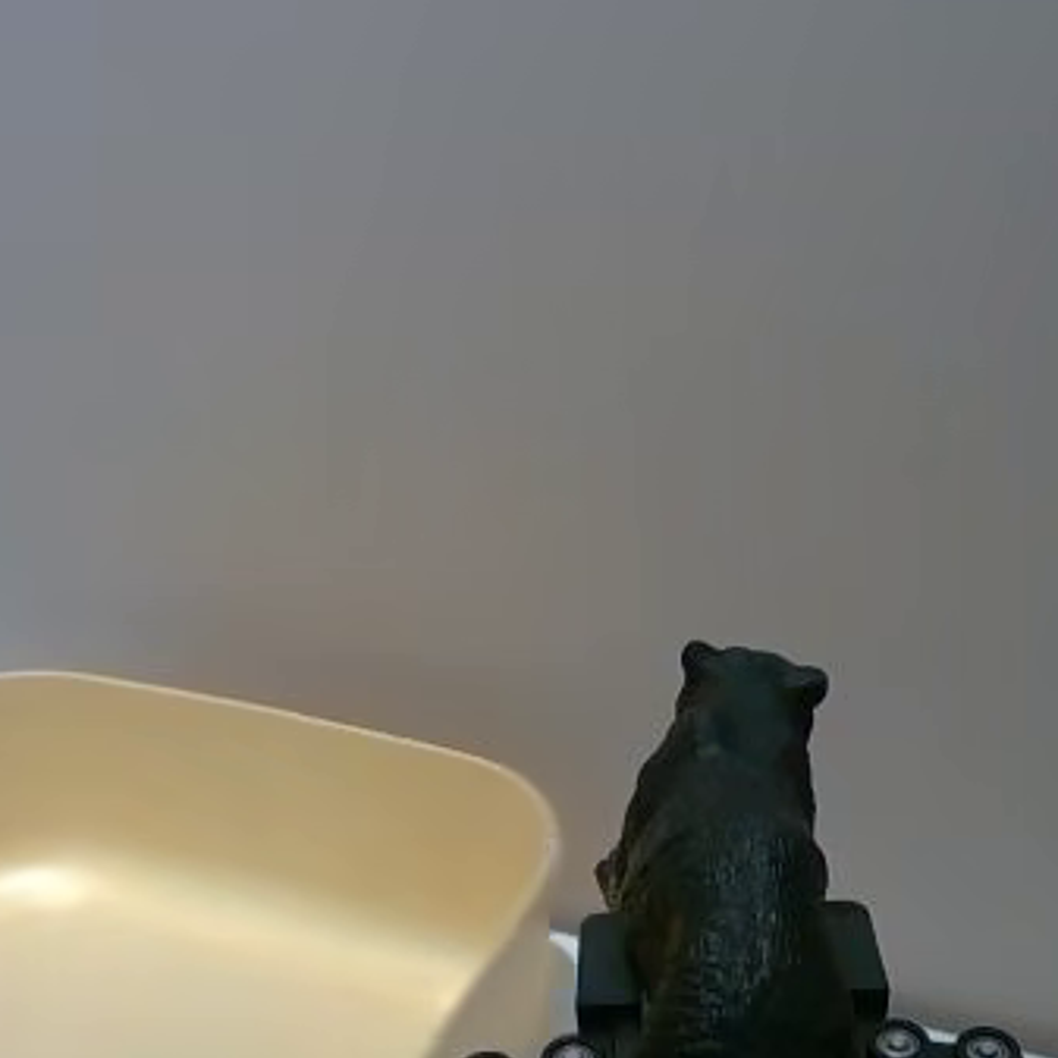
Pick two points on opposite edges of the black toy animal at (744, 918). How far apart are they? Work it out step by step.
Physical span ≈ 2.5 cm
Opposite edges: (627, 929), (824, 912)
Span in pixels = √((824 - 627)² + (929 - 912)²) = 198 px
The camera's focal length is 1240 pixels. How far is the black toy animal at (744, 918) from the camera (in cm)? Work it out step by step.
Depth = focal length × physical span / span in pixels = 1240 × 2.5 / 198 = 15.7 cm
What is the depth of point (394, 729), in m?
0.434
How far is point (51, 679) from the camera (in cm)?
42.5
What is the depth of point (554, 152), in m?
0.321
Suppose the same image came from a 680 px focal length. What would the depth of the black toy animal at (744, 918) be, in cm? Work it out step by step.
Depth = focal length × physical span / span in pixels = 680 × 2.5 / 198 = 8.6 cm
